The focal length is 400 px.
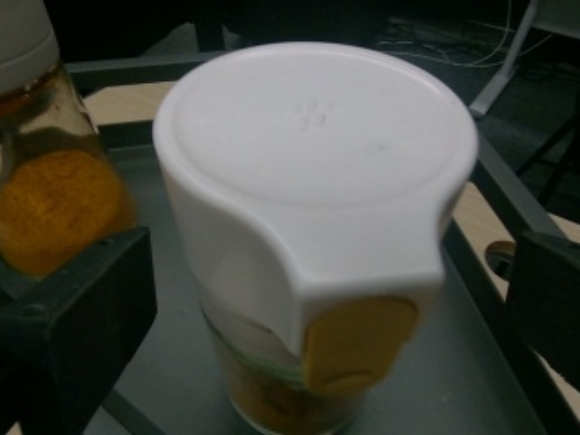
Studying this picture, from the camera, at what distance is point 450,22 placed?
252.0 cm

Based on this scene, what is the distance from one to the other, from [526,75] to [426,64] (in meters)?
0.57

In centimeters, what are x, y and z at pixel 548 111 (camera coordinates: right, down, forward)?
(132.5, -54.4, 198.9)

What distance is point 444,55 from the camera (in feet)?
7.75

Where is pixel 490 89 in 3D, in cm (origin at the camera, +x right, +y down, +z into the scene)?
(105.5, -67.3, 205.0)

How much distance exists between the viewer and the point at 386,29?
2.57 metres

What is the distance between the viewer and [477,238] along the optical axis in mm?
391

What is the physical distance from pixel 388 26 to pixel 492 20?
2.050 feet

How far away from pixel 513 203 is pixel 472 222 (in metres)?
0.21

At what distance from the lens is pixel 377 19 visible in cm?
248.6

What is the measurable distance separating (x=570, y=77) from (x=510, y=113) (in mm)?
617

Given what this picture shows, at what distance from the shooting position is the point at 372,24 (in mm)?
2455

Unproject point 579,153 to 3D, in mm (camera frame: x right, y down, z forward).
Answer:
(764, -170, 1023)

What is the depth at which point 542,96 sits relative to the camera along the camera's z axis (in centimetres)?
207.7

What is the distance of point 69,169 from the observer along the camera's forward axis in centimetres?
19.4

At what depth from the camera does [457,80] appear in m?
2.20
